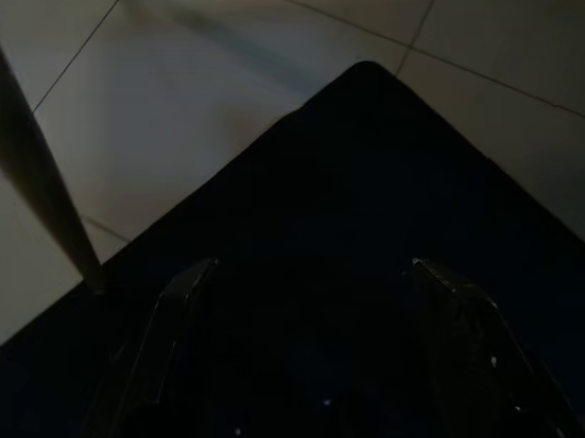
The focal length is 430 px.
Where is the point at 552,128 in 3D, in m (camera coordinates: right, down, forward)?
(0.536, -0.186, 0.877)

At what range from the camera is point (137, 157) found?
2.754 ft

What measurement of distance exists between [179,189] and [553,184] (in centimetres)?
73.7

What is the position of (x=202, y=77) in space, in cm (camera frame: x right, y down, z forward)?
(-18.8, -29.6, 89.0)

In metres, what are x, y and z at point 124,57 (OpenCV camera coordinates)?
(-0.358, -0.345, 0.902)

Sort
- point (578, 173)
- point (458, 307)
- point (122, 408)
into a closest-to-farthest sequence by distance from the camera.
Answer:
1. point (122, 408)
2. point (458, 307)
3. point (578, 173)

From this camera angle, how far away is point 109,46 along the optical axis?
91.0 centimetres

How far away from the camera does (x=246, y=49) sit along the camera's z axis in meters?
0.912

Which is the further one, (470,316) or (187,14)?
(187,14)

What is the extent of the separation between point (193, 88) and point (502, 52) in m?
0.665

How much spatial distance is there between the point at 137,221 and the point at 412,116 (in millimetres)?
585

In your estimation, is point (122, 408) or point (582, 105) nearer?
point (122, 408)

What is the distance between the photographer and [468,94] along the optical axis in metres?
0.891

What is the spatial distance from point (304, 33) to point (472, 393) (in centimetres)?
95.4

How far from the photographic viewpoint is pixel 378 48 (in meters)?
0.918

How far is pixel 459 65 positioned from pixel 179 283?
3.163 ft

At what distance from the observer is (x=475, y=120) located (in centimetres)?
87.6

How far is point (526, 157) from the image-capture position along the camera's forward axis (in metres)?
0.859

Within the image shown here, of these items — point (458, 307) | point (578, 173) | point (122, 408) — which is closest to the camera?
point (122, 408)

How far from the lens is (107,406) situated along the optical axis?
65 mm

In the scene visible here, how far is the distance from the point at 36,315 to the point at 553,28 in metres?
1.210

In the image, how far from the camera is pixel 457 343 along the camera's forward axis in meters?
0.085
